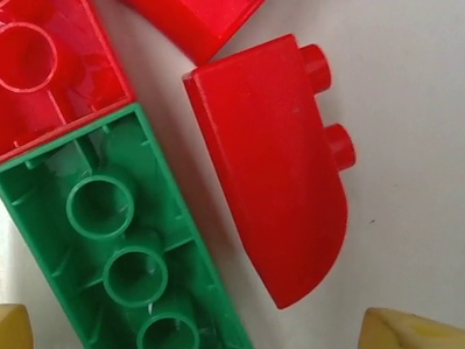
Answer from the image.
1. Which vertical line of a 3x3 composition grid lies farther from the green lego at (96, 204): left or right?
right
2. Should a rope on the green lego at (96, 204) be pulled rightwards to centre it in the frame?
yes
